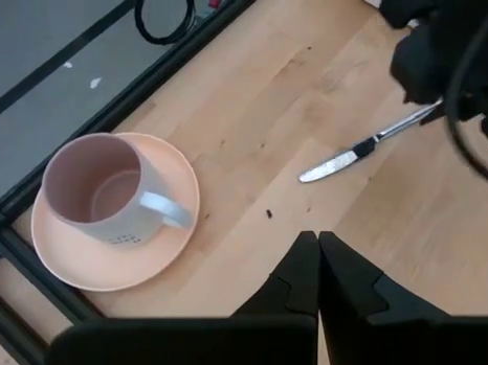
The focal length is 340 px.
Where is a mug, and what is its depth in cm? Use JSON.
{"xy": [104, 189], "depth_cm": 39.3}
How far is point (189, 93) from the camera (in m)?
0.457
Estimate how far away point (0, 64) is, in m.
1.563
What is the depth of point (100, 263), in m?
0.373
